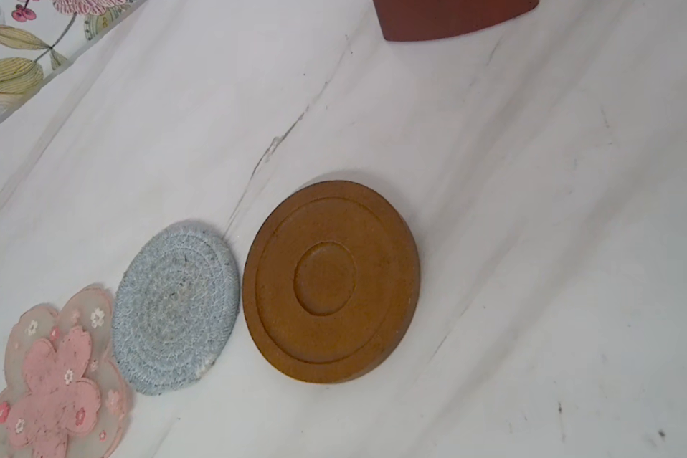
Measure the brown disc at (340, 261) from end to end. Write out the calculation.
Real span: about 10.7 cm
Edges: (291, 376), (371, 189)
Span in the image = sqrt((371 - 291)^2 + (376 - 189)^2) = 203 px
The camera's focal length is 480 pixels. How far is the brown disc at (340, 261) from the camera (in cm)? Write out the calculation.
Depth = focal length * real span / span in the image = 480 * 10.7 / 203 = 25.3 cm
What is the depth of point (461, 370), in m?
0.236
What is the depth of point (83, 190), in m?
0.409
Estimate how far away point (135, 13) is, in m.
0.447
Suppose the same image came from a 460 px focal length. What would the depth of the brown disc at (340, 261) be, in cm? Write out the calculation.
Depth = focal length * real span / span in the image = 460 * 10.7 / 203 = 24.2 cm
